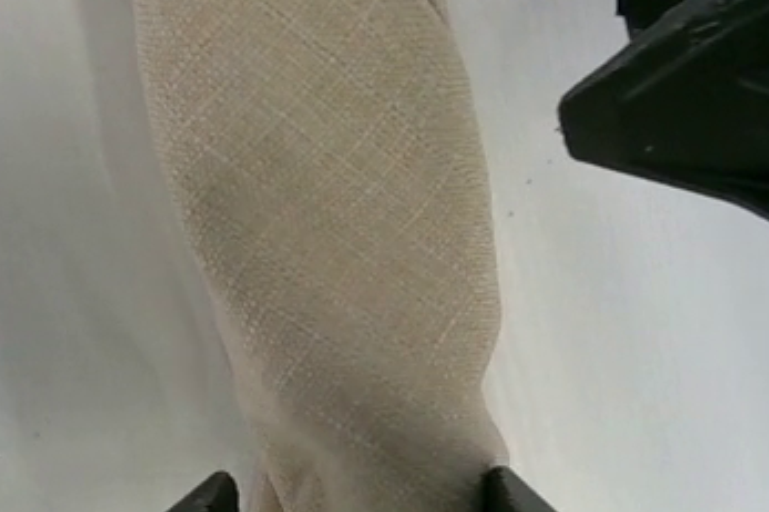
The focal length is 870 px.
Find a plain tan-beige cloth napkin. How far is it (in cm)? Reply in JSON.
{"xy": [298, 56], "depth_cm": 12.4}
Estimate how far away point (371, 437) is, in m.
0.137
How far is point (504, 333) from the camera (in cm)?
18.2
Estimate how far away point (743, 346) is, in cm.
21.1
